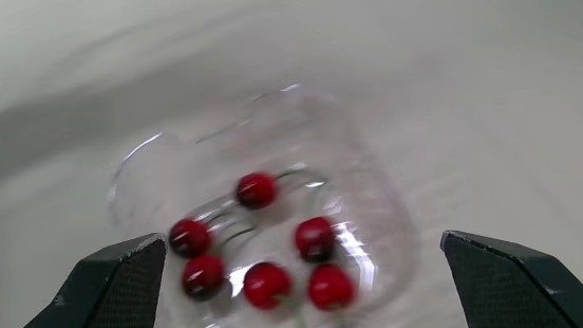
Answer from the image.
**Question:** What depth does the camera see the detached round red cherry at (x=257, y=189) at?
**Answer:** About 29.4 centimeters from the camera.

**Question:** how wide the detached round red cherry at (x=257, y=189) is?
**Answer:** Best guess: 2.9 centimeters.

